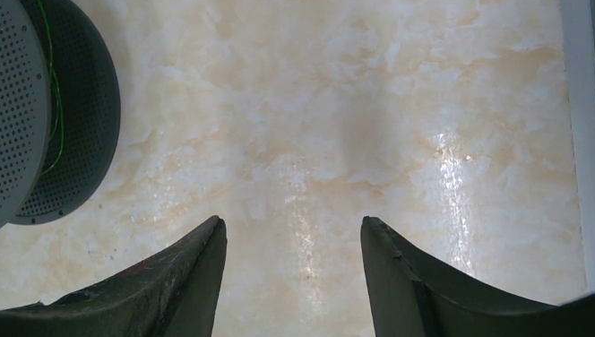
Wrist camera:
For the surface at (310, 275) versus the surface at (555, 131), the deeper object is the surface at (310, 275).
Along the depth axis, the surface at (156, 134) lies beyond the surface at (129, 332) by 23 cm.
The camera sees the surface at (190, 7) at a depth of 28 cm.
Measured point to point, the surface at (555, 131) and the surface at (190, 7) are 26 cm apart.
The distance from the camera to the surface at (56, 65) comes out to 30 cm.
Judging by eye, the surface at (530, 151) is 24 cm from the camera.
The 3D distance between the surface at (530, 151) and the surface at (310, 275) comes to 17 cm.
